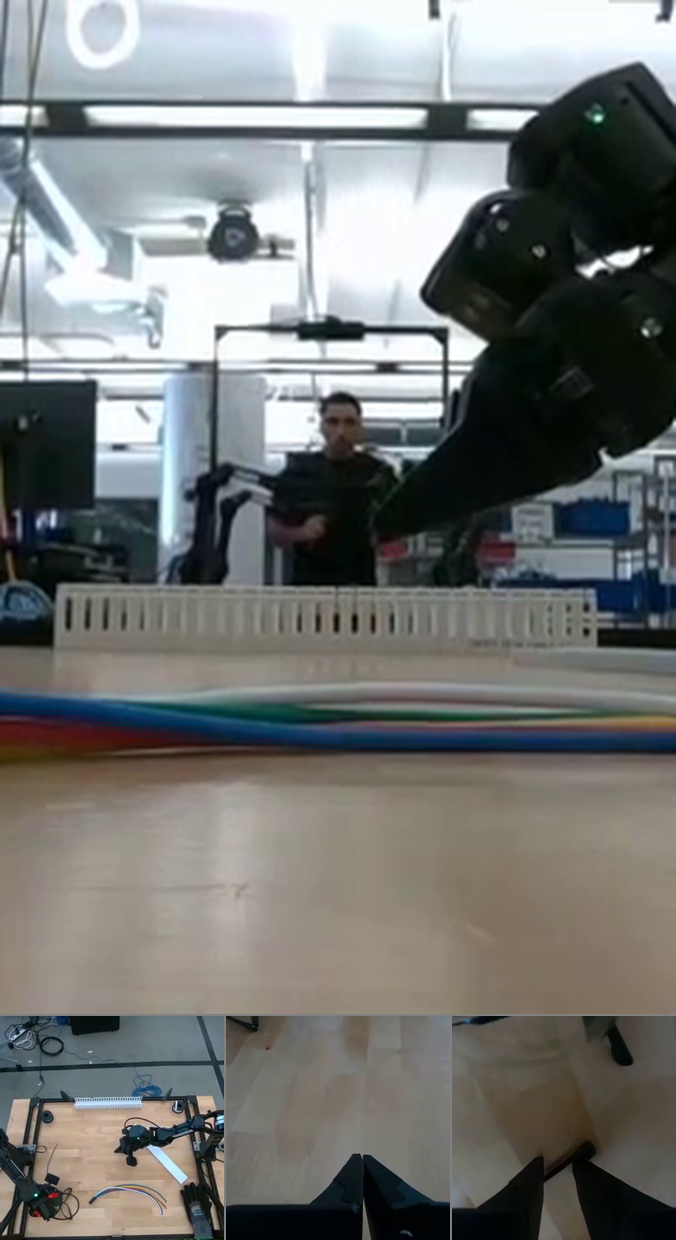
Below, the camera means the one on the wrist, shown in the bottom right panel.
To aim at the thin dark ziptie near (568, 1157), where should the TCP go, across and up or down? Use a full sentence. In the wrist camera view, aligning the jaws with the thin dark ziptie near (568, 1157) takes a move of 0.3 cm to the right and 0.5 cm up.
